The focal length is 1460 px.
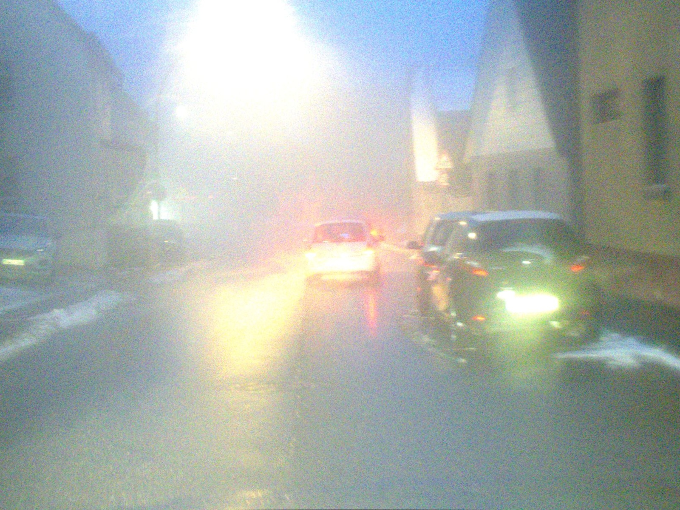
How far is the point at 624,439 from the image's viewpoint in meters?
10.0

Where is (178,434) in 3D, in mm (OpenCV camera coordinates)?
(-1172, 1291, 10579)

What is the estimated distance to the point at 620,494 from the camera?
26.3ft

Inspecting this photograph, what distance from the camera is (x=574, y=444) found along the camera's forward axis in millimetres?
9756

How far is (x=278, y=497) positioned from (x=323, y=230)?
23.4m

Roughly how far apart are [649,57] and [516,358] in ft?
21.0

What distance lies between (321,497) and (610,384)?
5.62 meters

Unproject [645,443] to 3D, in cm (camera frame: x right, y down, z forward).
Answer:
(200, 123, 953)

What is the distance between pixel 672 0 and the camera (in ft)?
62.1

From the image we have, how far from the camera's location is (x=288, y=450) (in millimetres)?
9769

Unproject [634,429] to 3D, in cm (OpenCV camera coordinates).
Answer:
(205, 121, 1014)

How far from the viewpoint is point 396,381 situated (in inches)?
537

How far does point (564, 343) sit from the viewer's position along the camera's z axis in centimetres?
1563

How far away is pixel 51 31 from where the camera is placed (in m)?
41.7

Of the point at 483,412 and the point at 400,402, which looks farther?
the point at 400,402

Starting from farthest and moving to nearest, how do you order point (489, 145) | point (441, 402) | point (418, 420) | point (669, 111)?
point (489, 145)
point (669, 111)
point (441, 402)
point (418, 420)

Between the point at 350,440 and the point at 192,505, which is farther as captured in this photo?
the point at 350,440

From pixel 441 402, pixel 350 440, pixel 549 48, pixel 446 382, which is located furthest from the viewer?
pixel 549 48

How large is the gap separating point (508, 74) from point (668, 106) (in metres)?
15.0

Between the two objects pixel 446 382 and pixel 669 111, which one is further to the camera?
pixel 669 111

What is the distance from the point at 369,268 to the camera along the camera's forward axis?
1227 inches

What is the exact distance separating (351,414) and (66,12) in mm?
32402

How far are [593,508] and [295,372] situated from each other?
23.8 feet
